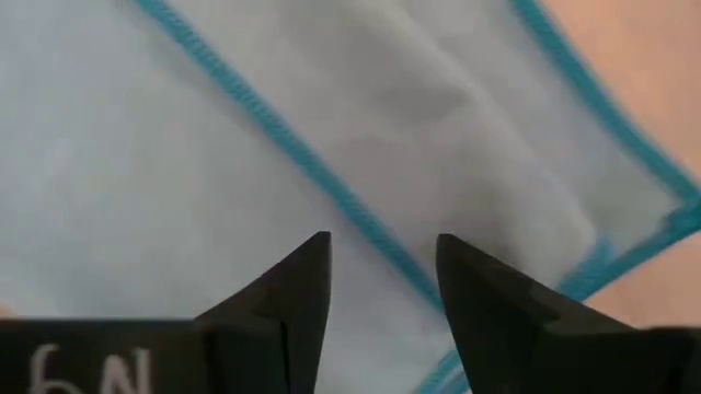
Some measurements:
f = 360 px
less depth (the surface at (x=531, y=212) vs the surface at (x=503, y=265)):
The surface at (x=503, y=265)
the surface at (x=225, y=131) camera depth:
12.0 cm
the surface at (x=264, y=161) depth value:
12.2 cm
camera-to-surface at (x=573, y=62) distance:
11.9 cm
